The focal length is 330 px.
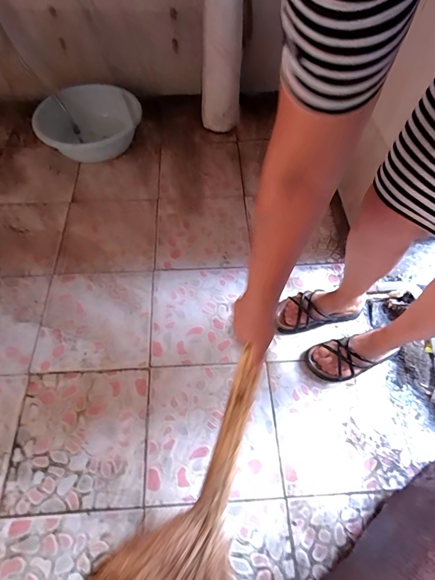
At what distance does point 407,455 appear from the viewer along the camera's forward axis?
0.738 m

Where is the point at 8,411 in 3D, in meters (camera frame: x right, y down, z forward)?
(-0.494, 0.287, 0.775)

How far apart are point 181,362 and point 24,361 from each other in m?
0.397

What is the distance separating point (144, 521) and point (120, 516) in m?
0.051

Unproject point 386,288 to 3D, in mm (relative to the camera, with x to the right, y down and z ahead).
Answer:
(482, -6, 936)

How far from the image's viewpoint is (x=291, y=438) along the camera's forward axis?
29.81 inches

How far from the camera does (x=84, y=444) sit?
0.743m

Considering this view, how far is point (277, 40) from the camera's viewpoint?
3.966 ft

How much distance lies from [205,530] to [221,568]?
0.240 ft

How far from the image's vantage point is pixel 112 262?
3.264 feet

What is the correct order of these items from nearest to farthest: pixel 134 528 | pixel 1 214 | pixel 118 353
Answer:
pixel 134 528 < pixel 118 353 < pixel 1 214

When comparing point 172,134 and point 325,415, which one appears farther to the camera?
point 172,134

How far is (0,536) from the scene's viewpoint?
653 millimetres

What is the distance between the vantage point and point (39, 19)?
1158 millimetres

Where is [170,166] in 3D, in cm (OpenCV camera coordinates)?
(-17.3, -45.5, 120.8)

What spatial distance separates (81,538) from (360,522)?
0.567 meters

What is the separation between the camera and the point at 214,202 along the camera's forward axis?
111.8 centimetres

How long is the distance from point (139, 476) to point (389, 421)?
587 mm

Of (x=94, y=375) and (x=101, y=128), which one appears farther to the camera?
(x=101, y=128)

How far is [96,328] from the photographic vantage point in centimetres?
87.5

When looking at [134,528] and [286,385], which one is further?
[286,385]

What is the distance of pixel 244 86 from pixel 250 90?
0.104 feet

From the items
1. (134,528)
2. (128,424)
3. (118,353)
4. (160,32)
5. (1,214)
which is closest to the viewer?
(134,528)
